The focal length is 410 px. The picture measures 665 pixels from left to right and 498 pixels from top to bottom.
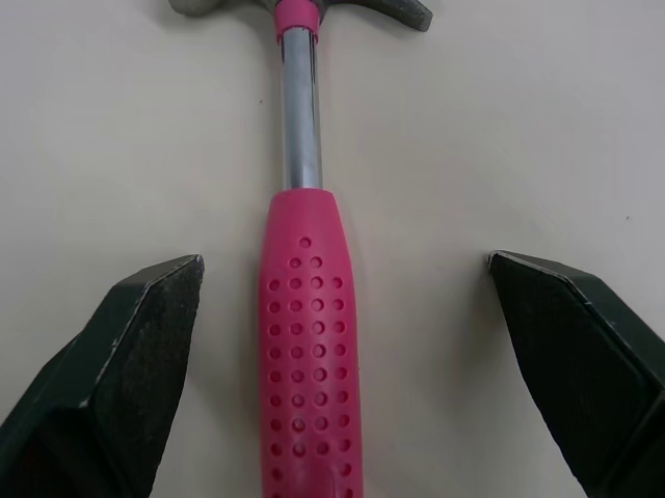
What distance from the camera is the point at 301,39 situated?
0.337ft

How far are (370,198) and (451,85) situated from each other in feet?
0.127

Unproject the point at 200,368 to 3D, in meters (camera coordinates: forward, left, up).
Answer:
(0.092, 0.030, -0.027)

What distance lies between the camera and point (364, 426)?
0.090 meters

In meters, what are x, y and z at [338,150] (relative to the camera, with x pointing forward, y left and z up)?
(0.102, -0.001, 0.025)

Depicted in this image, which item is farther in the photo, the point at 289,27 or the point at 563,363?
the point at 289,27

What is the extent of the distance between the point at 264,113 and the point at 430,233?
5.2 cm

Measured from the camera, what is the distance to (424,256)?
0.097 metres

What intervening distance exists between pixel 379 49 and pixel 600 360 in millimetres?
89

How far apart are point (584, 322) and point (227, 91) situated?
3.79 inches

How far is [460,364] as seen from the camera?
0.092m

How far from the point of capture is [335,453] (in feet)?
0.257

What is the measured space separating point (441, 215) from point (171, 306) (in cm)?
6.4

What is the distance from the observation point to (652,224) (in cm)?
9.7

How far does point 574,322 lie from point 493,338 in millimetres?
28

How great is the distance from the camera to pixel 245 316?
3.73 inches

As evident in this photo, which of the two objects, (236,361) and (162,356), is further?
(236,361)

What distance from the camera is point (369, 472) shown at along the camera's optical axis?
0.088 m

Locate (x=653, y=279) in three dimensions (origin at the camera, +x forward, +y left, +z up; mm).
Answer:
(93, -75, -7)

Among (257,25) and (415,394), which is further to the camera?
(257,25)

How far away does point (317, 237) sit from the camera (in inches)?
3.49
